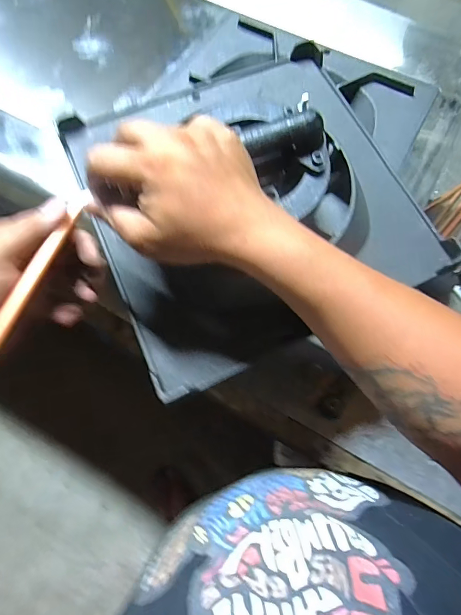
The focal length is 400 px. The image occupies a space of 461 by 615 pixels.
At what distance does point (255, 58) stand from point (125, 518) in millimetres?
1300

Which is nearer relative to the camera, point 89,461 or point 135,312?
point 135,312

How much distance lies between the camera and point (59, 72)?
1.573 ft

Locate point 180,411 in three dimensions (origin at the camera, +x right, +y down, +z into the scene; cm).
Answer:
(-15.9, 33.4, 133.2)

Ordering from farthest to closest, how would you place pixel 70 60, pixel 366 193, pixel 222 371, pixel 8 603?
pixel 8 603
pixel 70 60
pixel 366 193
pixel 222 371

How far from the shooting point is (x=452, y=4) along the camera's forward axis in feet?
3.007

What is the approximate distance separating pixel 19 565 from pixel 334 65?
1.492 metres

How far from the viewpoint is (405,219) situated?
1.247ft

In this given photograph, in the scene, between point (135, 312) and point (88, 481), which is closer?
point (135, 312)

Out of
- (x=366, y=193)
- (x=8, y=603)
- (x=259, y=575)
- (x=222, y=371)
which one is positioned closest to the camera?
(x=259, y=575)

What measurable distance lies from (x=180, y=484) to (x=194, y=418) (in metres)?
0.200

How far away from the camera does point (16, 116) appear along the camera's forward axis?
0.453m

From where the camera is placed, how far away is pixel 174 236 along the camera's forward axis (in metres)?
0.254

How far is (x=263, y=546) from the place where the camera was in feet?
0.975

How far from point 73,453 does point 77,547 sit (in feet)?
0.854

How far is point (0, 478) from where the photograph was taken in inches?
50.75

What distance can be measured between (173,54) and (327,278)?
1.331 ft

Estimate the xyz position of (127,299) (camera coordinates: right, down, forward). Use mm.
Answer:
(-90, -8, 355)

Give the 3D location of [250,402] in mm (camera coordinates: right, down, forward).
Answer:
(31, 142, 614)

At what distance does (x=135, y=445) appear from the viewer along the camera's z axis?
52.55 inches

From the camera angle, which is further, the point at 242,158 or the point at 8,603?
the point at 8,603

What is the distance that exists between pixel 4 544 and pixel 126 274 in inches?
50.18

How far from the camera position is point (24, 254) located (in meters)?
0.266
